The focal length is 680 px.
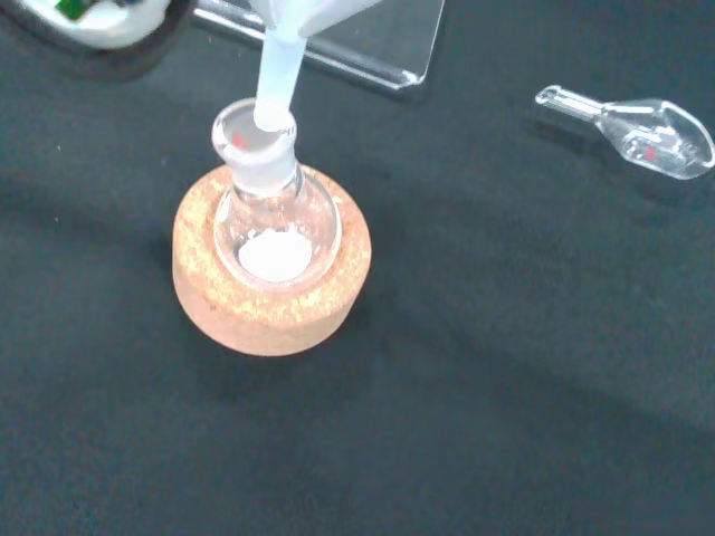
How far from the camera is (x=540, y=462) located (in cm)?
28.6

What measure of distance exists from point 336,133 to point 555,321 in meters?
0.141

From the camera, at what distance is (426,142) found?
0.357m

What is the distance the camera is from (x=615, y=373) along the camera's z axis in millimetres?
317

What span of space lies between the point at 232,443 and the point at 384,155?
16.3 centimetres

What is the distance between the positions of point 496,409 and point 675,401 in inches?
3.59

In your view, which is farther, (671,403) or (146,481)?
(671,403)

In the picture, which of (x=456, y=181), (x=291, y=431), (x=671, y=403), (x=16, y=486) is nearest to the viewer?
(x=16, y=486)

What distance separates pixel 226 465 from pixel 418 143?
7.46 inches

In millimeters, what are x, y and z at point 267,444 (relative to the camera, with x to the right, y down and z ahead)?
(-35, 67, 260)

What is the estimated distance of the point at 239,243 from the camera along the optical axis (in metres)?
0.256

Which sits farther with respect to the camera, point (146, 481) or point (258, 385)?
point (258, 385)

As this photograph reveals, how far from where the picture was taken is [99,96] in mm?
318

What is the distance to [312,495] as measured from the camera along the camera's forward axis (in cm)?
25.6

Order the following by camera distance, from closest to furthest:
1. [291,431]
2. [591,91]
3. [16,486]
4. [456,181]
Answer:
1. [16,486]
2. [291,431]
3. [456,181]
4. [591,91]

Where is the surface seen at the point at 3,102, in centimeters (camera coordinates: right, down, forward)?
(-15.7, -7.4, 30.4)

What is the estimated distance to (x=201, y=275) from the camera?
0.829 feet

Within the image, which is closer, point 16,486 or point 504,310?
point 16,486

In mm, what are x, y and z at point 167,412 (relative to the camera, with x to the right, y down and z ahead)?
(-72, 54, 257)

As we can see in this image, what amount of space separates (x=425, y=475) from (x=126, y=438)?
114mm

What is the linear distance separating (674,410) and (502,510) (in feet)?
0.338

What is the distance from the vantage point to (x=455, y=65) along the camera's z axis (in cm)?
39.2

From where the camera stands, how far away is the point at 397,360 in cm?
29.2
